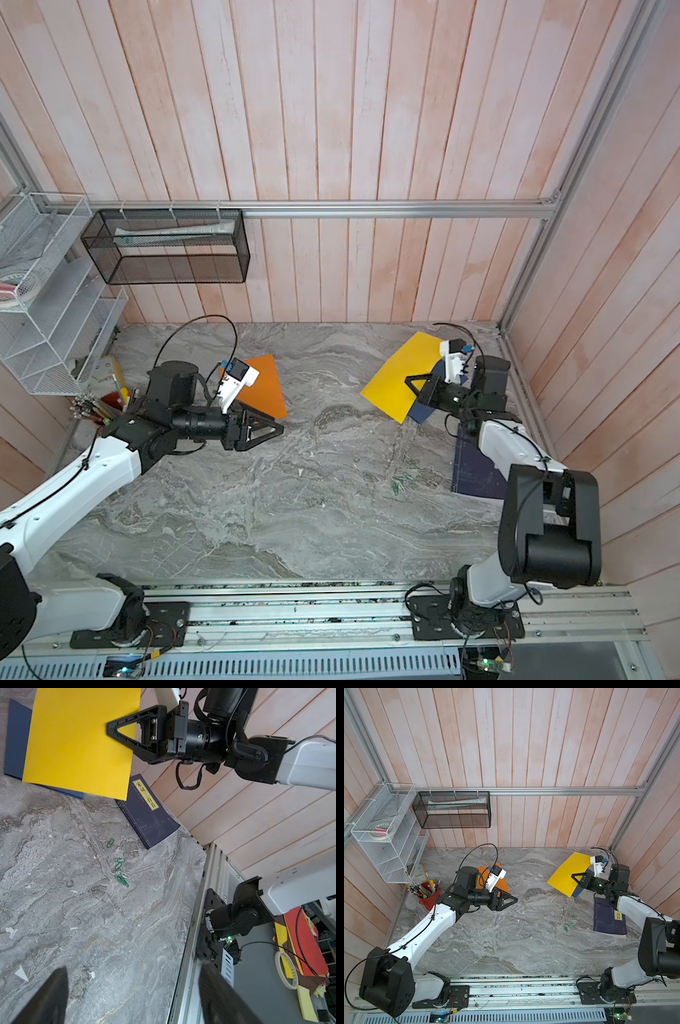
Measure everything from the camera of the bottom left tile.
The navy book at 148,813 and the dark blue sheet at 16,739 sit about 31.5 cm from each other.
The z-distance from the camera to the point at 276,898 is 44.7 cm.
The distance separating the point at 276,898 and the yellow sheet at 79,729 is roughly 43.1 cm.
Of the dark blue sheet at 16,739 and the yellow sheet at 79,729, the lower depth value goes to the yellow sheet.
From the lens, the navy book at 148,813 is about 55.0 cm away.
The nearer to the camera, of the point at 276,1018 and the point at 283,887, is the point at 283,887.
